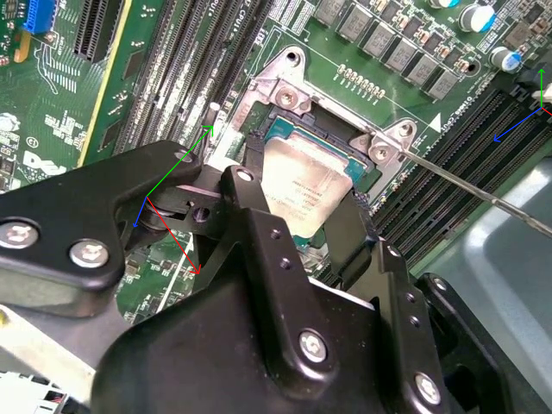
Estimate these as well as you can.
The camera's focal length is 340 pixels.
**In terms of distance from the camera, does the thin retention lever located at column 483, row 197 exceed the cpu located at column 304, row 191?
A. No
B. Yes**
A

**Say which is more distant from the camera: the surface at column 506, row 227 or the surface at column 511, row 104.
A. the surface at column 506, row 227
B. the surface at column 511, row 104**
A

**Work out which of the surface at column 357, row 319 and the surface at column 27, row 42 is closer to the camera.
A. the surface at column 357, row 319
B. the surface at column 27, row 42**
A

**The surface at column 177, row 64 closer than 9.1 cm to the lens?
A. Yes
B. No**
B

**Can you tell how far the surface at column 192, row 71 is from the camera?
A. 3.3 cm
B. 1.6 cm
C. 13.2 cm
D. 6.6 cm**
C

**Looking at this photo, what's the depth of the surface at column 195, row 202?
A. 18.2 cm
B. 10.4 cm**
B

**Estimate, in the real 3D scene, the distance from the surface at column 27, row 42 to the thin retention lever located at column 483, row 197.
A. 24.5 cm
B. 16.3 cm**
B

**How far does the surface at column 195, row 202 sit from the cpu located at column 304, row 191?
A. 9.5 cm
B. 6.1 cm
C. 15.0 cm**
B

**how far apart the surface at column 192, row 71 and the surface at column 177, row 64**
0.6 cm.

